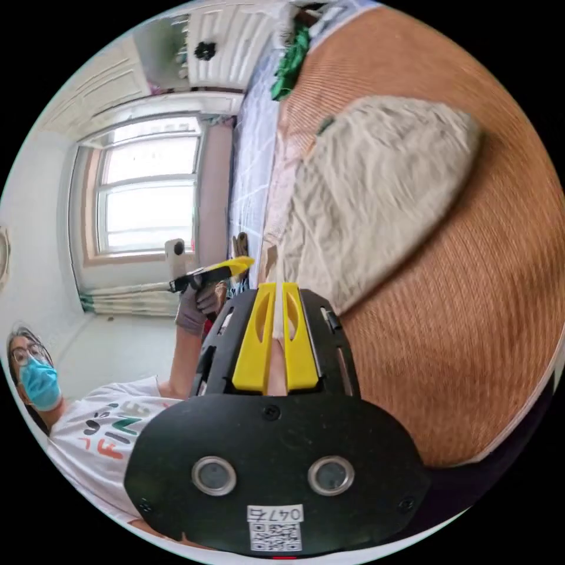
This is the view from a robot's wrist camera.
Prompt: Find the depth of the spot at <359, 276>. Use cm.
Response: About 22.5 cm

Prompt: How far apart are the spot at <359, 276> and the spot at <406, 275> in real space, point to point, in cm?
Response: About 7.1 cm

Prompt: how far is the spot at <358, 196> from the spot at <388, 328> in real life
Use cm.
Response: About 19.1 cm

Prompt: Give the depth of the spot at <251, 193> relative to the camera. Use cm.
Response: About 100.8 cm

